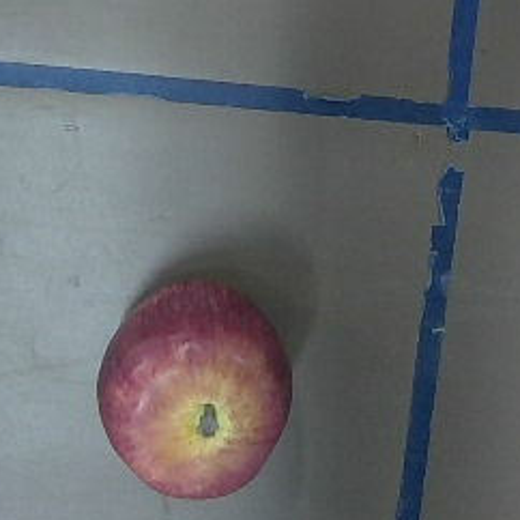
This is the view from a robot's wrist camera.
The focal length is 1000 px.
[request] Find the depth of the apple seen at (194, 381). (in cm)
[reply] 36.0
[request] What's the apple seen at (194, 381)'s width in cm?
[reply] 7.5
